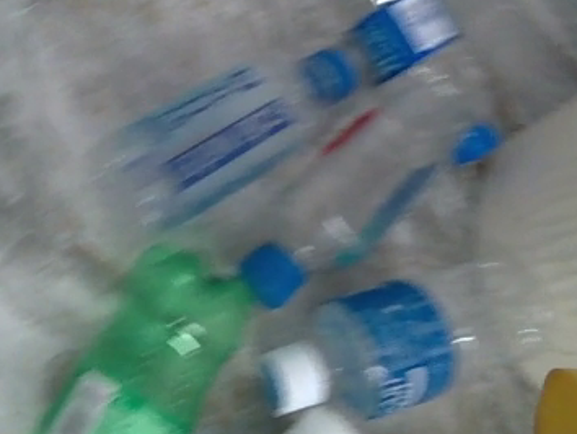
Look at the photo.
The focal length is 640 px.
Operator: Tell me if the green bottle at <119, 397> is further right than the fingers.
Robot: No
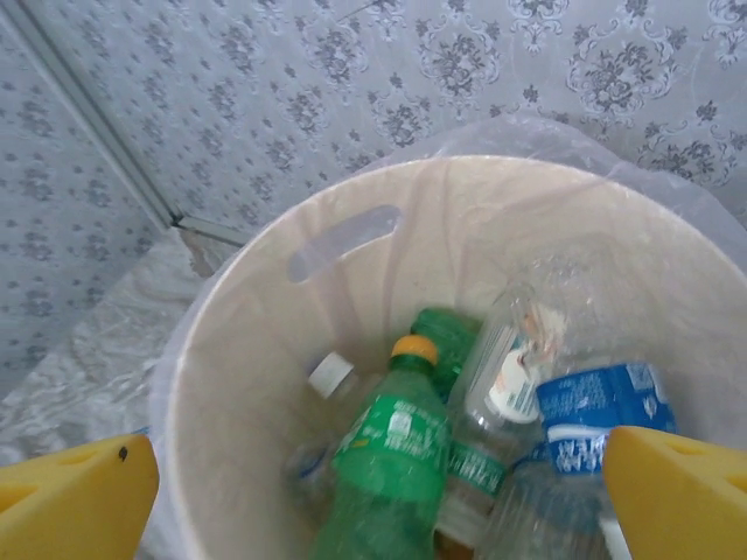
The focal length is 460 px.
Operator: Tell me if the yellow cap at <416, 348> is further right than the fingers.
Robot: Yes
